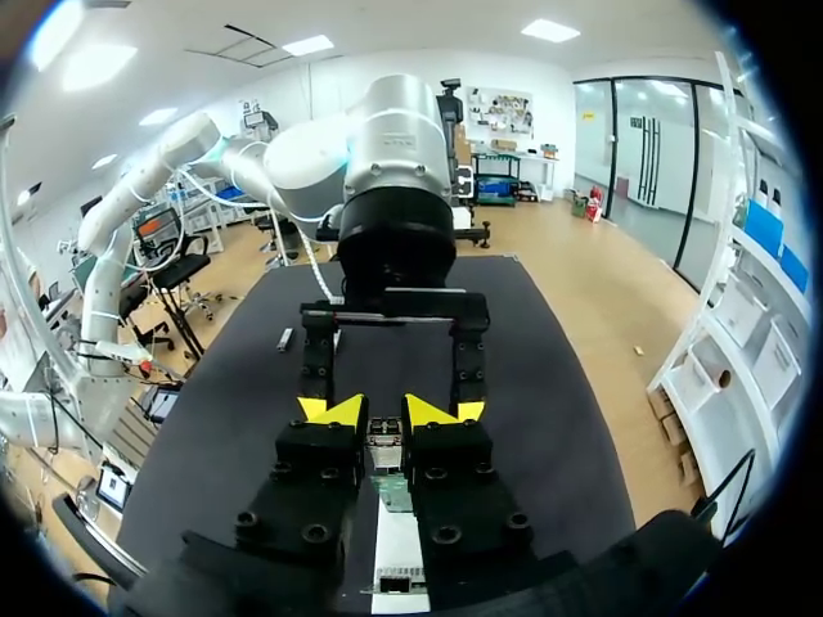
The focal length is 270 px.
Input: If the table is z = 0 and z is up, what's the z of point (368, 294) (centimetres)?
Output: 20.8 cm
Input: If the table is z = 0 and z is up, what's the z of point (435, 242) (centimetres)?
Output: 24.9 cm
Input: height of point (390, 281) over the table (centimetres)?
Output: 21.9 cm
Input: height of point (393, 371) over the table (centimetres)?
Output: 0.0 cm
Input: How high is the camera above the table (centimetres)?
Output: 30.9 cm
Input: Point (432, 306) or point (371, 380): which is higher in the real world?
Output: Point (432, 306)
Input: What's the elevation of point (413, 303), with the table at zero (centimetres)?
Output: 20.7 cm
